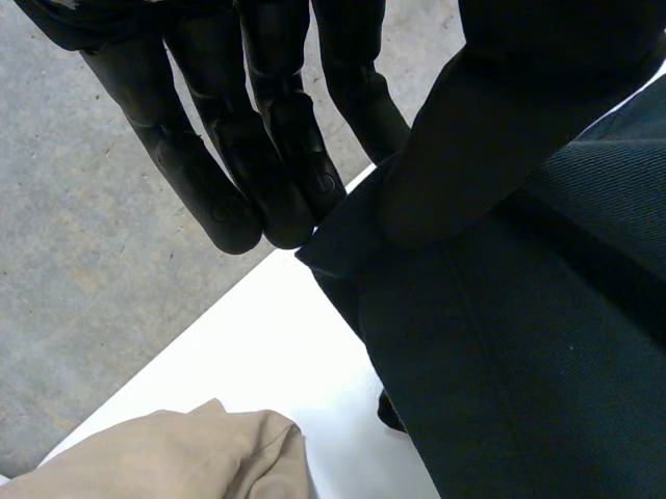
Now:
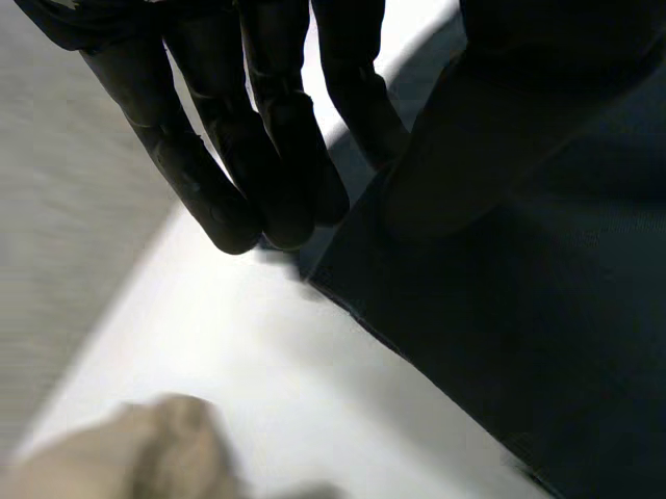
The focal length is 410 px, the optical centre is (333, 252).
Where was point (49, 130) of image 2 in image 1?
hidden
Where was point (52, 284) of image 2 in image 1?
[199, 275]
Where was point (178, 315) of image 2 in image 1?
[311, 344]
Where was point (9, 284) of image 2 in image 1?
[167, 265]
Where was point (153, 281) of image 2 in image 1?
[292, 300]
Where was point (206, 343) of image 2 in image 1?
[335, 384]
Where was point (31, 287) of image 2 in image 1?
[182, 273]
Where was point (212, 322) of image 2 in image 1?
[347, 364]
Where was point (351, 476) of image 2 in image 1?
out of view
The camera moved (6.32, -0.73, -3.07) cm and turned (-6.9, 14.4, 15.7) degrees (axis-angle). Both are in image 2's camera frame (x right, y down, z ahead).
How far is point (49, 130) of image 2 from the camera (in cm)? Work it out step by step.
In image 1: hidden, so can't triangulate
Depth by eye ≈ 56.4 cm
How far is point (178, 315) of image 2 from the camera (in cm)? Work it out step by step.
In image 1: (311, 344)
Lens distortion: small
Without the rotation = (311, 344) rotated by (6.9, -14.4, -15.7) degrees = (227, 313)
Parallax in x = 227 - 178 = 49 px
Pixels from centre = 227 - 333 = -106 px
Depth = (focal length * move right - pixels from centre * move ahead) / parallax = (410 * 6.32 - (-106) * (-3.07)) / 49 = (2591.2 - 325.42) / 49 = 2265.78 / 49 = 46.2 cm
